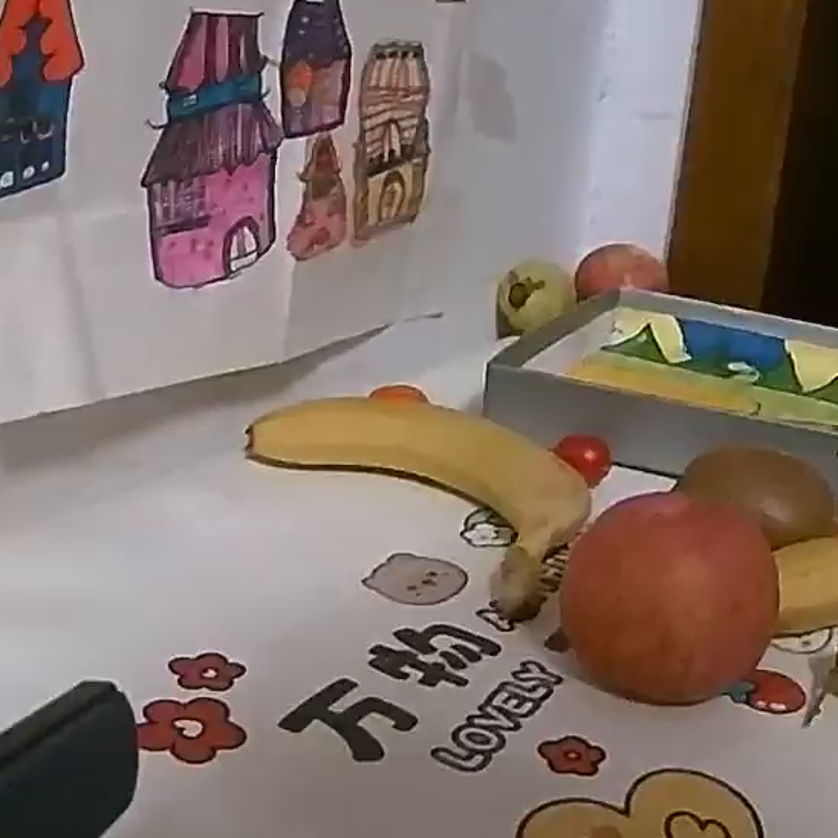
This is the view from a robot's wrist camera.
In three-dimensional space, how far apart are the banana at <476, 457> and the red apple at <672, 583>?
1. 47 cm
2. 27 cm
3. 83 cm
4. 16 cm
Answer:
4.
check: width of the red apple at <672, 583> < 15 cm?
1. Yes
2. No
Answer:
1.
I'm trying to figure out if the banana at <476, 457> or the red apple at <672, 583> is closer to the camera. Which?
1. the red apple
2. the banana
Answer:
1.
